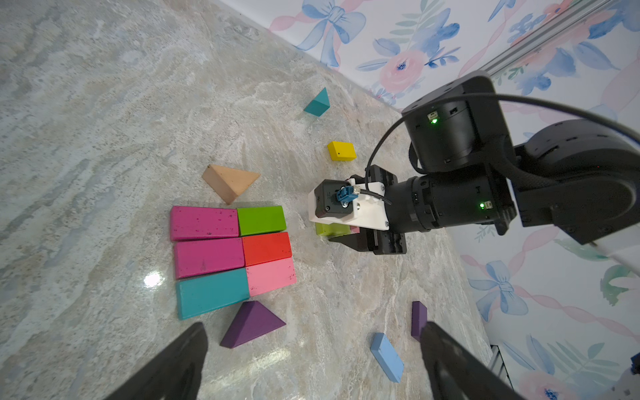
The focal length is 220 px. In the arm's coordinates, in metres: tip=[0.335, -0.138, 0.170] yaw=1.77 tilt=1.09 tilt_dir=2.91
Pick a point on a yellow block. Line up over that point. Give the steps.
Yellow block: at (341, 151)
Going straight down, the gripper lands at: (206, 327)
Error right in the image ≈ 0.174 m
Error up in the image ≈ 0.266 m
Image right, in the arm's axes = (cos(yaw), sin(yaw)) = (cos(1.77), sin(1.77)) = (-0.198, 0.980)
Image up, in the arm's axes = (-sin(yaw), cos(yaw)) = (-0.980, -0.198)
Move = error right × image right + error up × image up = 0.174 × (-0.198, 0.980) + 0.266 × (-0.980, -0.198) = (-0.295, 0.118) m
New position = tip + move = (0.335, -0.138) + (-0.295, 0.118) = (0.040, -0.020) m
Length of the move = √((-0.295)² + 0.118²) = 0.318 m
Lined up already (within 0.02 m)? 0.318 ≥ 0.02, so no
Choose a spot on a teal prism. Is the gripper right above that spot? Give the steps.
Teal prism: at (317, 103)
Going straight down, the gripper lands at: (206, 327)
Error right in the image ≈ 0.108 m
Error up in the image ≈ 0.322 m
Image right, in the arm's axes = (cos(yaw), sin(yaw)) = (cos(1.77), sin(1.77)) = (-0.198, 0.980)
Image up, in the arm's axes = (-sin(yaw), cos(yaw)) = (-0.980, -0.198)
Move = error right × image right + error up × image up = 0.108 × (-0.198, 0.980) + 0.322 × (-0.980, -0.198) = (-0.337, 0.042) m
New position = tip + move = (0.335, -0.138) + (-0.337, 0.042) = (-0.002, -0.096) m
Length of the move = √((-0.337)² + 0.042²) = 0.340 m
Lined up (within 0.02 m)? 0.340 ≥ 0.02, so no
